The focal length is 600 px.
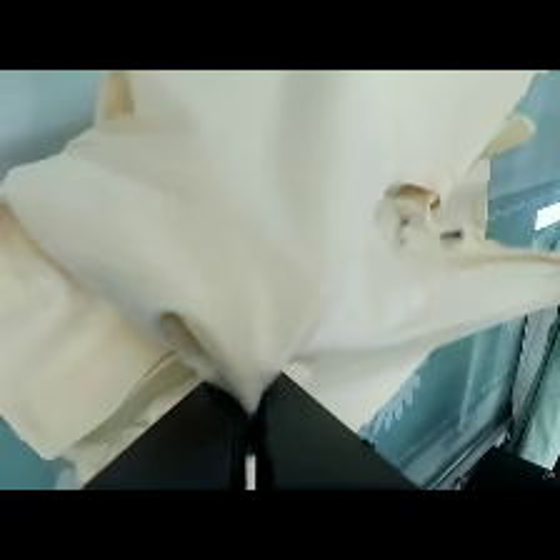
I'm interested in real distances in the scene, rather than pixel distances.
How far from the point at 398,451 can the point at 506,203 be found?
0.258 metres

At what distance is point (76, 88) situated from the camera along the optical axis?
0.229m

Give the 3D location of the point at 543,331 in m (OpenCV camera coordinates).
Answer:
(0.358, 0.053, 0.761)

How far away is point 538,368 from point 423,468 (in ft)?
0.881

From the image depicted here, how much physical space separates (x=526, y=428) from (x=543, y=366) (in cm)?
8.6

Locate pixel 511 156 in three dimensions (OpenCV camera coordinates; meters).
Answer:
(0.232, -0.124, 0.557)

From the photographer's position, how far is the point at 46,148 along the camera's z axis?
226 mm

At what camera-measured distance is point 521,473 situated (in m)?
0.717

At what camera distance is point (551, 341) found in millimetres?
775

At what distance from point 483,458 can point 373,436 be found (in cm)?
30.2

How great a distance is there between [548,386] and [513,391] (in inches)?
1.93

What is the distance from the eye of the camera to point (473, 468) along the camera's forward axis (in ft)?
2.392

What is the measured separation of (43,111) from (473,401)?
0.584m

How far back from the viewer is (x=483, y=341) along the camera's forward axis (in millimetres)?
641

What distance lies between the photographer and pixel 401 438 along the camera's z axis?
554 millimetres

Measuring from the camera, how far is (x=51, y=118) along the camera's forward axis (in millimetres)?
224

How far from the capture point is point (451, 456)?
2.186ft

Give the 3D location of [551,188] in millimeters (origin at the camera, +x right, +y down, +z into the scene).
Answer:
(318, -111, 659)
